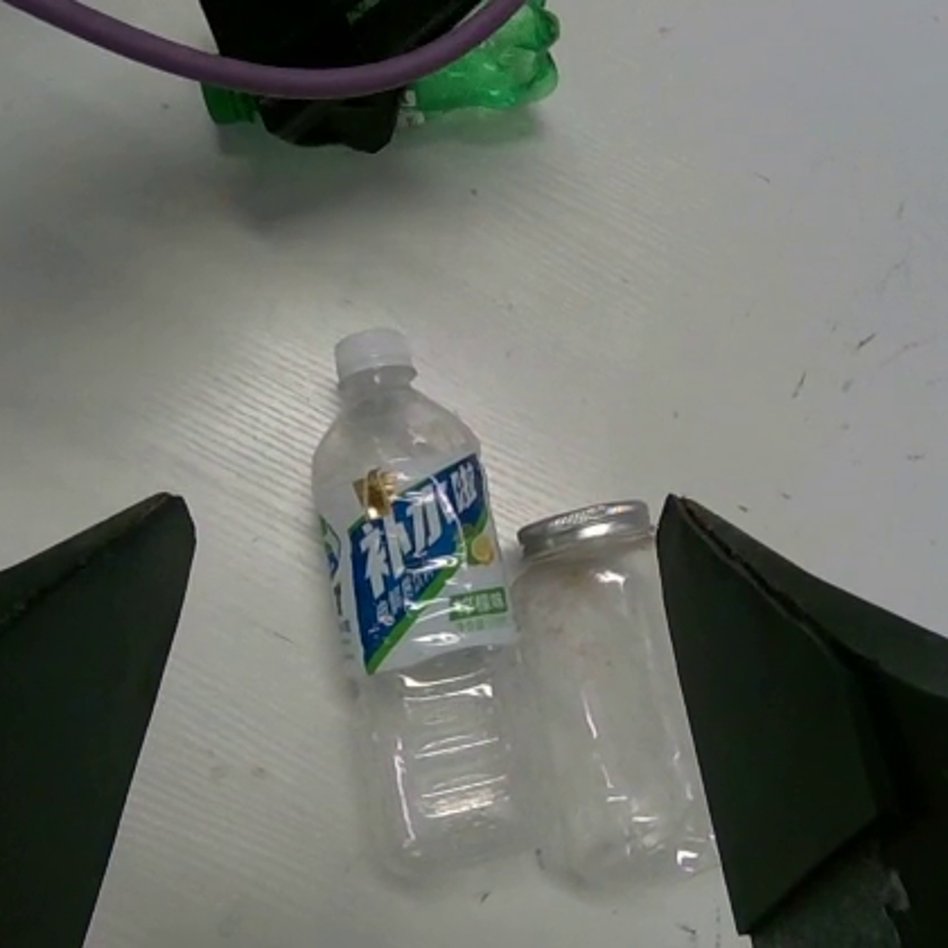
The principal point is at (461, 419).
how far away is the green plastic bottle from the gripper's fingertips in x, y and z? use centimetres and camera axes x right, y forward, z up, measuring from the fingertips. [2.7, 23.6, 16.8]
